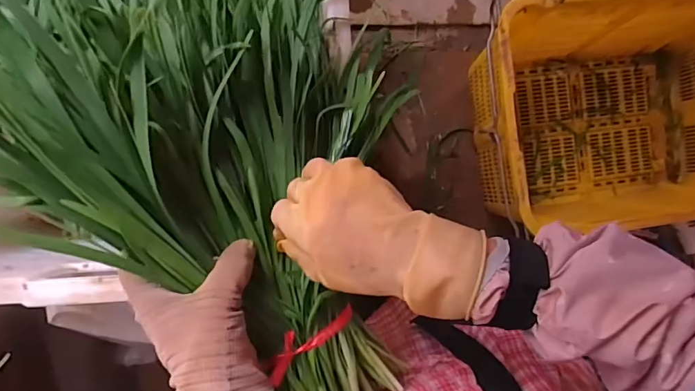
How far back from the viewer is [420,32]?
124.7 cm

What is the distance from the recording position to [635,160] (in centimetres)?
123.3

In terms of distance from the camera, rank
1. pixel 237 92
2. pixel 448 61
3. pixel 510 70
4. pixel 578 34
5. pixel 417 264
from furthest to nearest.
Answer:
1. pixel 448 61
2. pixel 578 34
3. pixel 510 70
4. pixel 237 92
5. pixel 417 264

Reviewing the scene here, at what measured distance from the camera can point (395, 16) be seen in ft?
4.07

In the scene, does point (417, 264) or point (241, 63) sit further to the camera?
point (241, 63)

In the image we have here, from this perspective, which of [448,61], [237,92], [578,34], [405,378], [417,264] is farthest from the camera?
[448,61]

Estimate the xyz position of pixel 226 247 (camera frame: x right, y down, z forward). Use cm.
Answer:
(-9.2, 4.1, 37.0)

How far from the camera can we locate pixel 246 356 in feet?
1.09

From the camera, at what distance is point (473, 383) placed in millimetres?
376

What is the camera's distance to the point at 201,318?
32.3 centimetres

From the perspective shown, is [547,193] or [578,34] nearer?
[578,34]

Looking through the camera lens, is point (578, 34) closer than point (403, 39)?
Yes

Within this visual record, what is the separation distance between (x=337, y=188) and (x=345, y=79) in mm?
165

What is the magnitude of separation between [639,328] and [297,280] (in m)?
0.25

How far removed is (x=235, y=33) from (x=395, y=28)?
0.93 meters

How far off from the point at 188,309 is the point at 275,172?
0.12m

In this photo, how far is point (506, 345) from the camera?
1.404ft

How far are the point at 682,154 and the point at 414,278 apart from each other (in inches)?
50.45

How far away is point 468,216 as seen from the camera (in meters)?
1.18

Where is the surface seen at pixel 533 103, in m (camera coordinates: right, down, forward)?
(0.507, -0.251, 1.221)

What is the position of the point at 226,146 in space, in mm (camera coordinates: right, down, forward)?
(-91, -38, 372)

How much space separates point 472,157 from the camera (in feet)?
3.94

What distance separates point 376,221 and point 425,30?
1.06m
